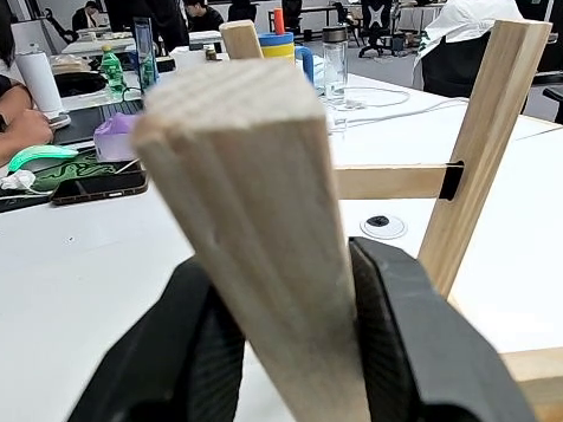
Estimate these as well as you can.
Would you say the spot at (15, 388) sits under 50 cm away from the camera? Yes
Estimate the distance from the camera to the spot at (492, 277). Reply in plain English. The image puts the spot at (492, 277) at a depth of 34.3 cm.
Between the spot at (199, 131) and the spot at (62, 283), what's closest to the camera? Reply in plain English. When the spot at (199, 131) and the spot at (62, 283) are compared by distance to the camera, the closer is the spot at (199, 131).
Can you tell how far the spot at (52, 124) is from the camera? Reply in plain English. The spot at (52, 124) lies at roughly 91.4 cm from the camera.
Based on this photo, what's the distance between the spot at (52, 124) and the spot at (62, 283)? Reply in plain English. Taking depth into account, the spot at (52, 124) and the spot at (62, 283) are 66.9 cm apart.
how far apart the spot at (381, 287) and the spot at (199, 131)
Reply in plain English. In the real scene, the spot at (381, 287) and the spot at (199, 131) are separated by 4.3 cm, point to point.
